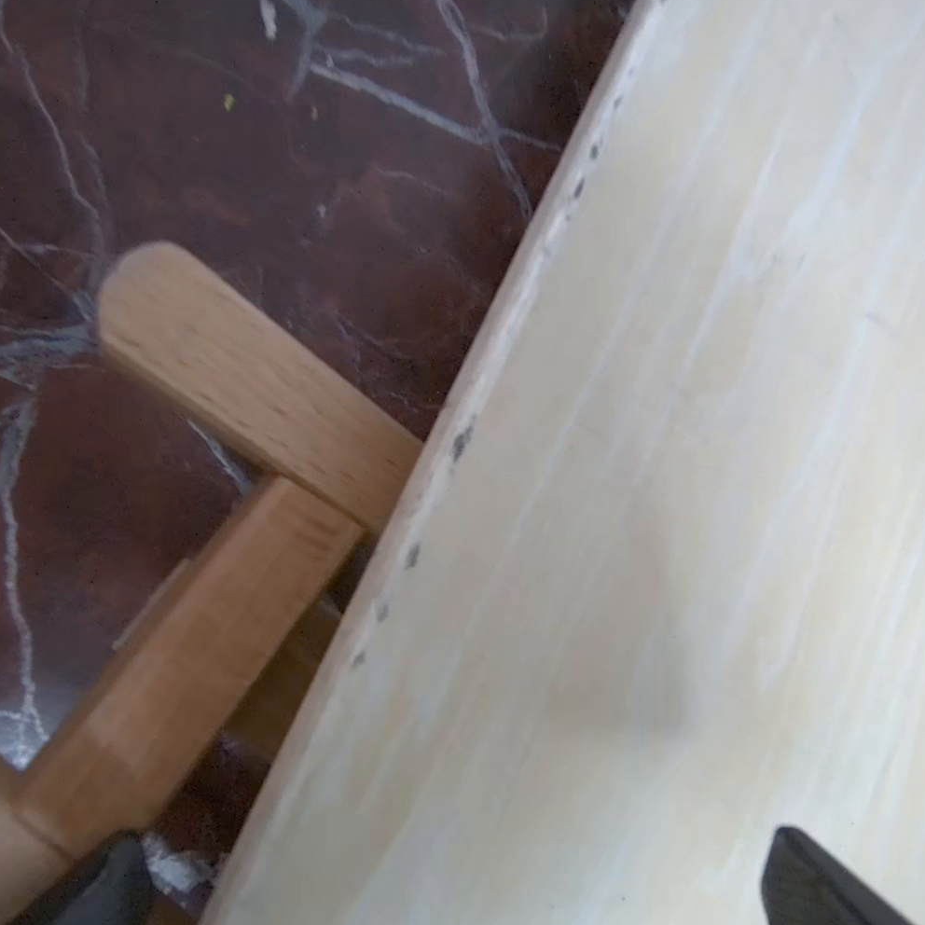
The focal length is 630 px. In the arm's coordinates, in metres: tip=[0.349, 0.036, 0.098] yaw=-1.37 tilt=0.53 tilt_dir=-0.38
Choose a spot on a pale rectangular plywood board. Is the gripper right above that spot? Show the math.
Pale rectangular plywood board: pixel (805, 557)
Where the gripper would land: (447, 843)
Offset right in the image ~ 0.083 m
Offset up in the image ~ 0.039 m
Image right, in the arm's axes = (cos(yaw), sin(yaw)) = (cos(-1.37), sin(-1.37)) = (0.199, -0.980)
Image up, in the arm's axes = (-sin(yaw), cos(yaw)) = (0.980, 0.199)
Move = offset right * image right + offset up * image up = 0.083 * (0.199, -0.980) + 0.039 * (0.980, 0.199) = (0.055, -0.074) m
Target = tip + move = (0.349, 0.036) + (0.055, -0.074) = (0.404, -0.038) m
Distance to move = sqrt(0.055**2 + (-0.074)**2) = 0.092 m
Lined up (within 0.02 m)? 0.092 >= 0.02, so no
